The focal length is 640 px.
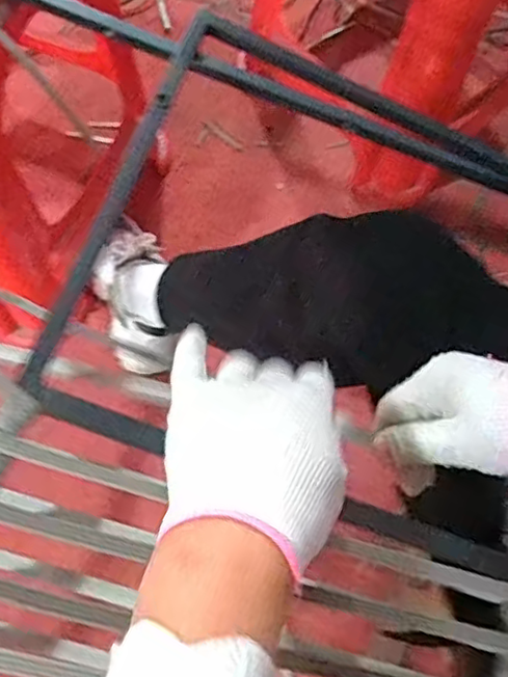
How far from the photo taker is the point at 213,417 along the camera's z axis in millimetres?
319

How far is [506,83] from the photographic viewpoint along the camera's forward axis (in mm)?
1001

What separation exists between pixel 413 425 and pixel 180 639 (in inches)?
8.17

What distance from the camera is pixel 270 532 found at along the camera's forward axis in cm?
27.0

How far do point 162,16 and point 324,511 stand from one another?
1019 millimetres

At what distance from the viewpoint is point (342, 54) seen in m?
1.133

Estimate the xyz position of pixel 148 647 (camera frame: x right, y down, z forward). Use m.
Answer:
(-0.038, 0.108, 0.249)

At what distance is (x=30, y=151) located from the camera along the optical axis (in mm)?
989

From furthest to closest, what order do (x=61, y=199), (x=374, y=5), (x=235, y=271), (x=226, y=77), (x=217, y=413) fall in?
(x=374, y=5) → (x=61, y=199) → (x=235, y=271) → (x=226, y=77) → (x=217, y=413)

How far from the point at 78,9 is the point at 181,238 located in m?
0.486

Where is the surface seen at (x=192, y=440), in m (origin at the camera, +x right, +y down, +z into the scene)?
(-0.029, 0.047, 0.316)

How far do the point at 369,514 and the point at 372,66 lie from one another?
87.4 centimetres

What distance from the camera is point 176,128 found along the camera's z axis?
997mm

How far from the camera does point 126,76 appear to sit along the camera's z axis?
30.38 inches

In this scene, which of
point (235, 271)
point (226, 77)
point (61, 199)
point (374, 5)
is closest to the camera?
point (226, 77)

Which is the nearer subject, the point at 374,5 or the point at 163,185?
the point at 163,185

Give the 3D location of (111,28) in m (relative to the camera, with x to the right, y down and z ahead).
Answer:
(-0.114, -0.248, 0.481)

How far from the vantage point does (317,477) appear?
0.299 meters

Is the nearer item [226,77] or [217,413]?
[217,413]

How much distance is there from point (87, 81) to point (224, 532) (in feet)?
2.753

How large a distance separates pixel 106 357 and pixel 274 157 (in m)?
0.400

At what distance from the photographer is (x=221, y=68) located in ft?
1.627

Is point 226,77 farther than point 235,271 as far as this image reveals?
No
